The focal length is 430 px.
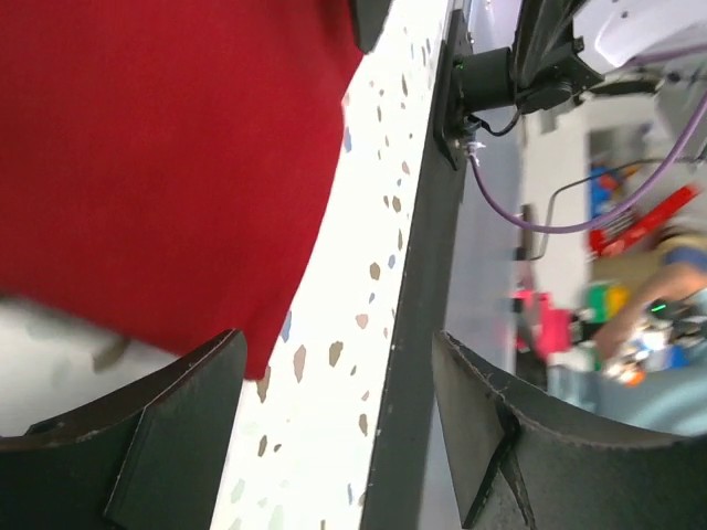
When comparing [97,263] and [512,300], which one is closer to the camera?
[97,263]

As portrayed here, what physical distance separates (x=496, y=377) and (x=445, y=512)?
0.424 metres

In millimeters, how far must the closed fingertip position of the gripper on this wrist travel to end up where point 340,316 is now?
131

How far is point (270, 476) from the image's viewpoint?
21.6 centimetres

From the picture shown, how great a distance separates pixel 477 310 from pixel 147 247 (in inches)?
19.55

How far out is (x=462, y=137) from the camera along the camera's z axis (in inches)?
19.90

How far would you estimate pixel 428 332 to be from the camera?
1.356 feet

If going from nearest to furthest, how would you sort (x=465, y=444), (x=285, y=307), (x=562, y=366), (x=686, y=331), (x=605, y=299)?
(x=465, y=444) → (x=285, y=307) → (x=686, y=331) → (x=562, y=366) → (x=605, y=299)

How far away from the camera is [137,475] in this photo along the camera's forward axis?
0.075 metres

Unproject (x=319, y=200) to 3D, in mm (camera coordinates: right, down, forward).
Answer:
(-23, -39, 248)

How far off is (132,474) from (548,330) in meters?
1.074

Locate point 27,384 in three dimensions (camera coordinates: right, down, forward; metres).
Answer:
(-0.096, 0.033, 0.122)

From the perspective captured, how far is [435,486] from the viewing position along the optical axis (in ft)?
1.407

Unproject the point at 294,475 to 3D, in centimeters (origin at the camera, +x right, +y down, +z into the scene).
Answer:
(-3.6, 11.2, 23.3)

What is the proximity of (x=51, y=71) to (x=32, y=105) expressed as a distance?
0.012 metres

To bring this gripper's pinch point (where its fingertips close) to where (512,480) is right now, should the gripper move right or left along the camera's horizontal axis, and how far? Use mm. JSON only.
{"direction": "right", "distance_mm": 35}

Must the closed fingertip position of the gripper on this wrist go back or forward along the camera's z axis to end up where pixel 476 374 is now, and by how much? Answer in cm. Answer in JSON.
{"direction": "back", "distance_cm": 4.7}

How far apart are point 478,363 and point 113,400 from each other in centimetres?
8.3

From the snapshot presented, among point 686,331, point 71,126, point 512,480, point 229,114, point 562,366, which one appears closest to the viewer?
point 512,480

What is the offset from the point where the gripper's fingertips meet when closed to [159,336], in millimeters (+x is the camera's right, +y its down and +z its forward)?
(-66, 0, 9)

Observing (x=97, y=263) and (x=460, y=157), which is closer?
(x=97, y=263)

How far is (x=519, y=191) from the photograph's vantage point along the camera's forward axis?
3.175 ft

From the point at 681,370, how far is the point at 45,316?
3.682 ft

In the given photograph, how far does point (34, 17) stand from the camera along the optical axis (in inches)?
4.71

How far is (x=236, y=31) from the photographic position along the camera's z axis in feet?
0.618

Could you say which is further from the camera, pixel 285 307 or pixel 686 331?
pixel 686 331

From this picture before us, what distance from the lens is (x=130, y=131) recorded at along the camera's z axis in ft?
0.475
